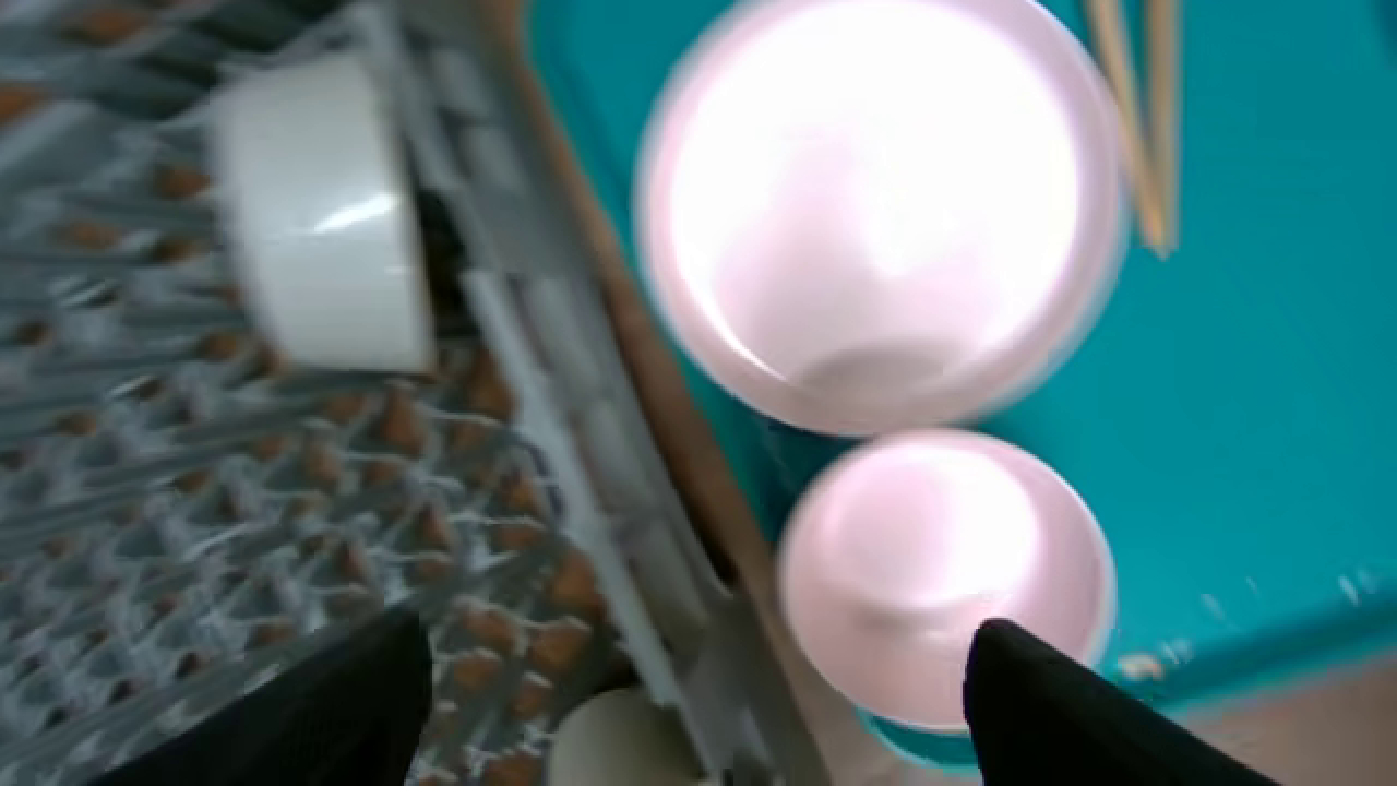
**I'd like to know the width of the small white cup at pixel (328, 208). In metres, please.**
0.056 metres

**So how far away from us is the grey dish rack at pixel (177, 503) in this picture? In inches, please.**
14.5 inches

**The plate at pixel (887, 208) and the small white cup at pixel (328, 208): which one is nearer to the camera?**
the small white cup

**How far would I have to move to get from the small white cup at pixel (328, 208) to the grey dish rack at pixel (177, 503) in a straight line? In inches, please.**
10.0 inches

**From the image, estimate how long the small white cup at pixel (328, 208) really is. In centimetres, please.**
9.8 centimetres

